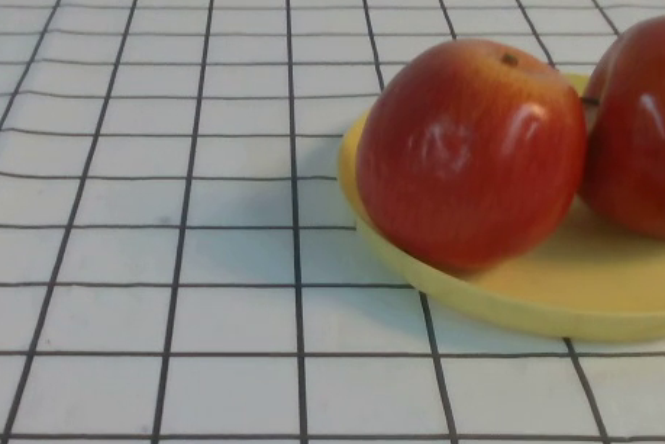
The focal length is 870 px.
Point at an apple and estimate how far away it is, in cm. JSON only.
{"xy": [470, 147], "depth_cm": 29.4}
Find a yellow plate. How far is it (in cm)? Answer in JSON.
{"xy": [599, 282], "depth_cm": 33.9}
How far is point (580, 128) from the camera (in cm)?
30.8
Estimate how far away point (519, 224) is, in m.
0.31
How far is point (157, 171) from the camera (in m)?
0.41
